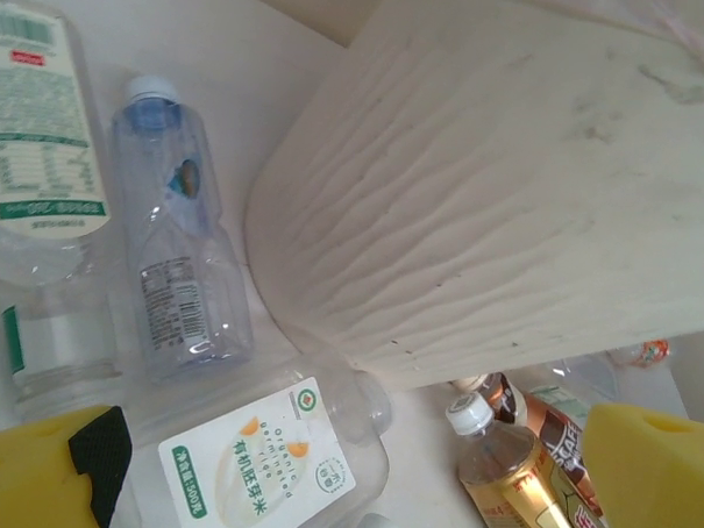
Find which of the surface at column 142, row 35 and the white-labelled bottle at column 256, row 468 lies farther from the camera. the surface at column 142, row 35
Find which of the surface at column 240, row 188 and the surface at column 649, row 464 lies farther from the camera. the surface at column 240, row 188
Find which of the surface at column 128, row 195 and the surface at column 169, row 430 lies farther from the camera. the surface at column 128, row 195
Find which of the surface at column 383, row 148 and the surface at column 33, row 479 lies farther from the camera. the surface at column 383, row 148
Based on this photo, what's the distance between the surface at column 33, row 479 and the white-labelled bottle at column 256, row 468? 14.9 centimetres
